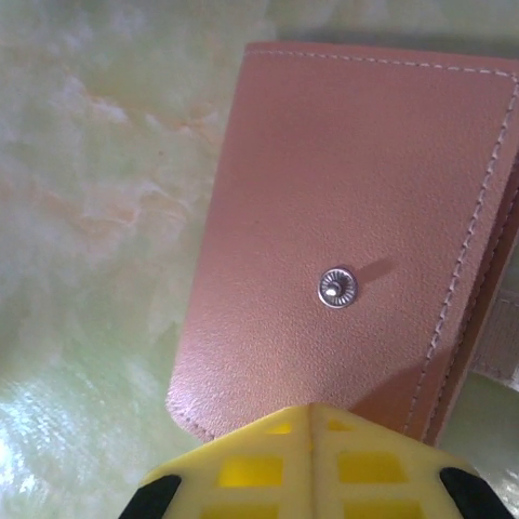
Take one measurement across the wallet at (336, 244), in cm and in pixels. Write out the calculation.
Real span ≈ 7.4 cm
Edge pixels: (207, 217), (499, 280)
Apparent span = sqrt((499 - 207)^2 + (280 - 217)^2) = 299 px
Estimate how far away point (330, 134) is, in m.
0.093
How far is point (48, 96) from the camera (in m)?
0.163
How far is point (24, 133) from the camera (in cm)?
17.0
